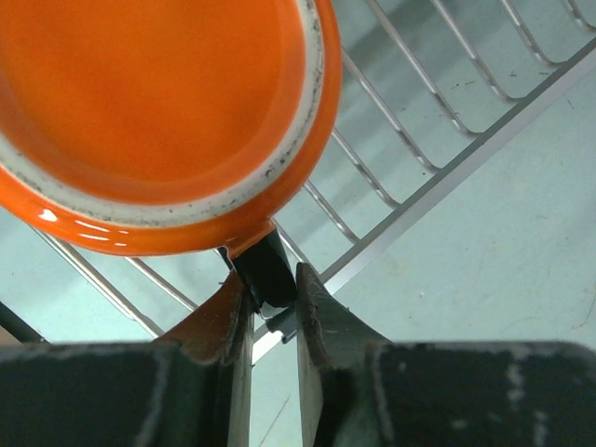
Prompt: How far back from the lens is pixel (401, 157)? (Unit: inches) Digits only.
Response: 8.9

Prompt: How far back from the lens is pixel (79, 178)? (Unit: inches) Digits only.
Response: 3.3

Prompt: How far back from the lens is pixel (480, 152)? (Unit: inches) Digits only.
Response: 6.4

